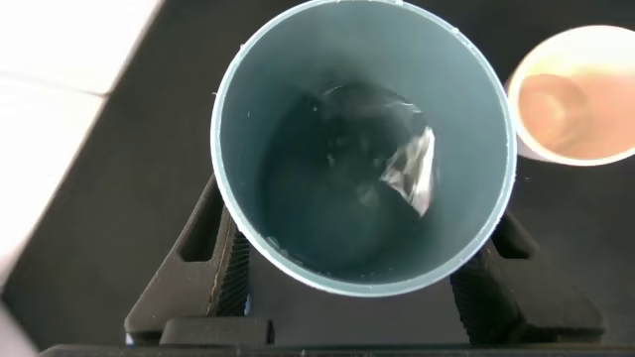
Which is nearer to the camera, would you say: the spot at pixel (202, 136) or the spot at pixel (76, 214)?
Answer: The closer one is the spot at pixel (202, 136).
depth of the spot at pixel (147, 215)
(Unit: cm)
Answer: It's roughly 40.7 cm from the lens.
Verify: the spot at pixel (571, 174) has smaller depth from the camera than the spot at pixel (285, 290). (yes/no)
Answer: Yes
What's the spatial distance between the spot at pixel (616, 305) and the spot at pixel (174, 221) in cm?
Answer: Around 43.8 cm, point to point.
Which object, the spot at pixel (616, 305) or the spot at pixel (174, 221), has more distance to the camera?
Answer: The spot at pixel (174, 221) sits farther back.
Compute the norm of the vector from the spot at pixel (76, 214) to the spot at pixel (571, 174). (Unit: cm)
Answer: Around 58.0 cm, point to point.
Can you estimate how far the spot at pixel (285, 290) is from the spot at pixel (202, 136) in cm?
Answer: It's about 19.8 cm.
